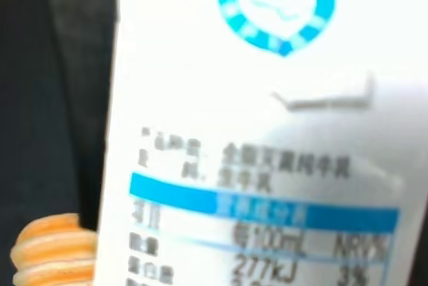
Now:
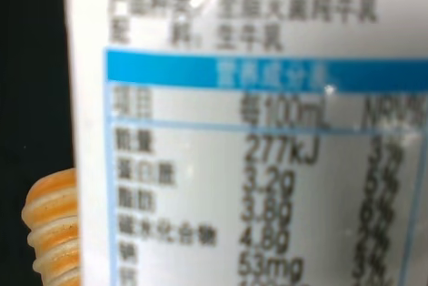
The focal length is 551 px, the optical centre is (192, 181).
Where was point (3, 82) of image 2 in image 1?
[11, 120]
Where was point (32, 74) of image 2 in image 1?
[40, 116]
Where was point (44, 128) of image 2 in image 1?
[44, 170]
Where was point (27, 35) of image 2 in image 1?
[42, 79]
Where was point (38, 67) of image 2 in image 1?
[47, 111]
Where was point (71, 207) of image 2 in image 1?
[62, 252]
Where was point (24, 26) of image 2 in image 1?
[39, 70]
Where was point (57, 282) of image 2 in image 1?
out of view
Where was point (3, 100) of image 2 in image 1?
[8, 137]
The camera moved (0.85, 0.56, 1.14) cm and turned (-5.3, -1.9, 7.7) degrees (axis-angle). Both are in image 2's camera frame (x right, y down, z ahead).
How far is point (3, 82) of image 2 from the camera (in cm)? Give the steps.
In image 1: (11, 120)
Lens distortion: small
Corrected for the turn = (11, 120) rotated by (5.3, 1.9, -7.7) degrees = (19, 93)
Shift in x = 19 - 3 = 16 px
Pixels from centre = 19 - 192 = -173 px
Depth = (focal length * move right - pixels from centre * move ahead) / shift = (551 * 0.85 - (-173) * 1.14) / 16 = (468.35 - (-197.22)) / 16 = 665.57 / 16 = 41.6 cm
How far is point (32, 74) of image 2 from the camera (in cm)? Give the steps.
In image 1: (40, 116)
Lens distortion: small
Corrected for the turn = (40, 116) rotated by (5.3, 1.9, -7.7) degrees = (47, 85)
Shift in x = 47 - 32 = 15 px
Pixels from centre = 47 - 192 = -145 px
Depth = (focal length * move right - pixels from centre * move ahead) / shift = (551 * 0.85 - (-145) * 1.14) / 15 = (468.35 - (-165.3)) / 15 = 633.65 / 15 = 42.2 cm
